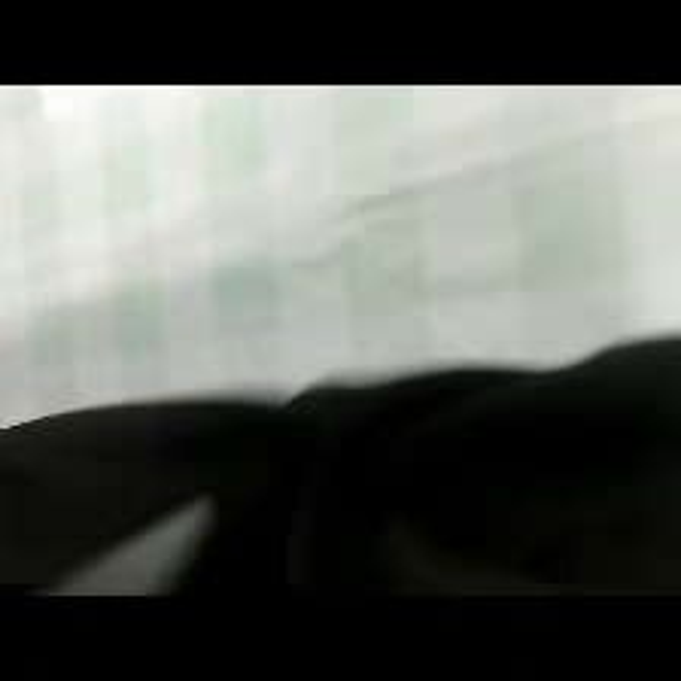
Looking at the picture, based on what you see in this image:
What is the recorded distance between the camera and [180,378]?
1.177 feet

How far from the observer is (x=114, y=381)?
386 mm

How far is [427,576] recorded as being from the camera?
16.5cm

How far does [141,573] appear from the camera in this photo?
0.461 ft

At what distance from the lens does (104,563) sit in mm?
141

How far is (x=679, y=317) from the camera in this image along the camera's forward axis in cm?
23.6

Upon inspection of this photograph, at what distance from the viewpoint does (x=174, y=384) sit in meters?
0.361

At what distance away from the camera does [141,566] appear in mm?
143

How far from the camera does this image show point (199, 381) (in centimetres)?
35.2
